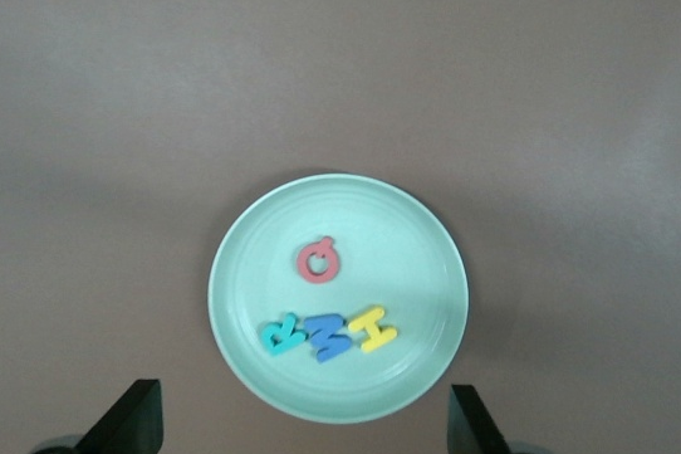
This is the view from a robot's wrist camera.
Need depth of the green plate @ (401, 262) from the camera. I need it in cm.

38.8 centimetres

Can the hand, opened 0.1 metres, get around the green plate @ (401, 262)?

no

